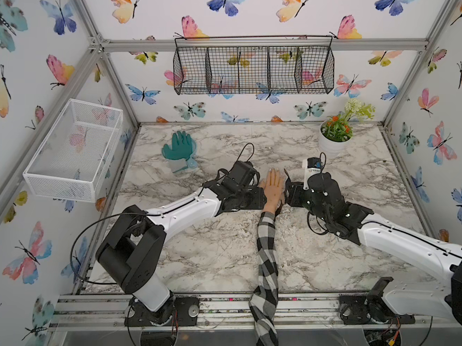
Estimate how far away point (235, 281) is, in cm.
80.9
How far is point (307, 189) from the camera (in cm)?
73.6
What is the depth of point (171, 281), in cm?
81.4
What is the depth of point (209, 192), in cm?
62.3
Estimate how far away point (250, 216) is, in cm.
94.7
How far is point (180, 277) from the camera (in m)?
0.818
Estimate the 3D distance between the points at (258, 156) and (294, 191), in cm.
40.9
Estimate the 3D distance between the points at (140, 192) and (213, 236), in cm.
33.9
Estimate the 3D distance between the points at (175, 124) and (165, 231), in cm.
85.0
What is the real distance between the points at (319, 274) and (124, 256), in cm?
60.4
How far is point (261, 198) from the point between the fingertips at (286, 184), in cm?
9.8
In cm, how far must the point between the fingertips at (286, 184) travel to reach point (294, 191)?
11.0
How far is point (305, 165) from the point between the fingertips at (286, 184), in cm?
11.4
